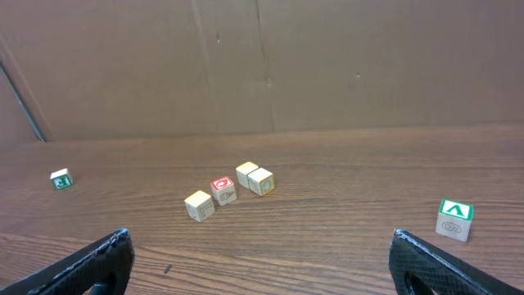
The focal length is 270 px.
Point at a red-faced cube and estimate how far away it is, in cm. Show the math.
Position in the image: (223, 188)
Edge pixels: (220, 179), (228, 203)
Apparent size = √((228 − 220)² + (203 − 179)²) = 25 px
True size ≈ 4.0 cm
Depth = focal length × true size / apparent size = 270 × 4.0 / 25 = 43.2 cm
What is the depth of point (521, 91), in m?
0.49
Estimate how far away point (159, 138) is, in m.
0.74
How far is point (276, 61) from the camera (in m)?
0.58
